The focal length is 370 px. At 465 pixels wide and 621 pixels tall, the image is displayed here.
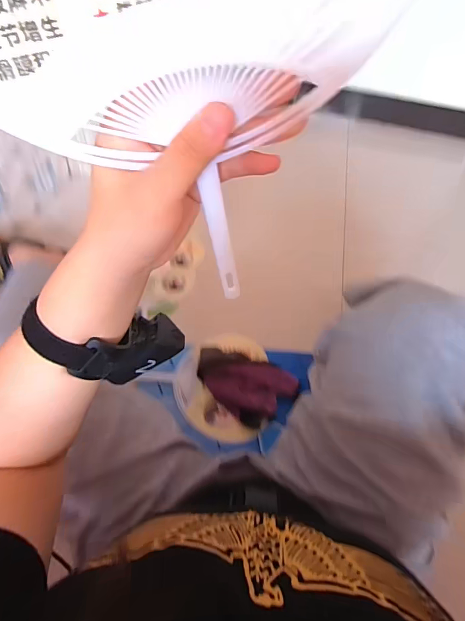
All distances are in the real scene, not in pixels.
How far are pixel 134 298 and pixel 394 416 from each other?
27.8 cm

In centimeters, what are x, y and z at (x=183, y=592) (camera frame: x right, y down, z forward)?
(-5.0, 28.6, 37.7)

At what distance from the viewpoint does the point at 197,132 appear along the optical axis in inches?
6.89

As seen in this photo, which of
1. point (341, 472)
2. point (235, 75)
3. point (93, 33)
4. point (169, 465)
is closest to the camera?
point (93, 33)

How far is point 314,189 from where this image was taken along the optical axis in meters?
0.972

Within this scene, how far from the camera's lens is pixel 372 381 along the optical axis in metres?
0.383

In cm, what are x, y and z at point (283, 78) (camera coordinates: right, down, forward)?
(2.4, -10.8, 17.2)

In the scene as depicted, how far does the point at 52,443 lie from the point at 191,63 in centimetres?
28.3

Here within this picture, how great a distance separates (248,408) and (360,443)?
0.355 metres

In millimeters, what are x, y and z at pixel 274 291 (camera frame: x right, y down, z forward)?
(121, -56, 1074)

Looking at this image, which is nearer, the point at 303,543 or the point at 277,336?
the point at 303,543

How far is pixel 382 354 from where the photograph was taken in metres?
0.379

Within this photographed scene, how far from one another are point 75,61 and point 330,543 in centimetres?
31.8

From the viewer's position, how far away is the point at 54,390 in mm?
282

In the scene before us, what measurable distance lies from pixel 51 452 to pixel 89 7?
295 mm

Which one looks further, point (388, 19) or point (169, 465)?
point (169, 465)

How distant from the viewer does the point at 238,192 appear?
994 millimetres

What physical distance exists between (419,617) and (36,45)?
35.0 centimetres

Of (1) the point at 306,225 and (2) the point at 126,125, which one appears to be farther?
(1) the point at 306,225

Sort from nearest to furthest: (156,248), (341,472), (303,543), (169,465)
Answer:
(156,248) < (303,543) < (341,472) < (169,465)

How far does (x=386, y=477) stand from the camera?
0.376m

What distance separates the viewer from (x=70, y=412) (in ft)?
0.984

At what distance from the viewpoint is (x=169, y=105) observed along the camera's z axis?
0.576ft
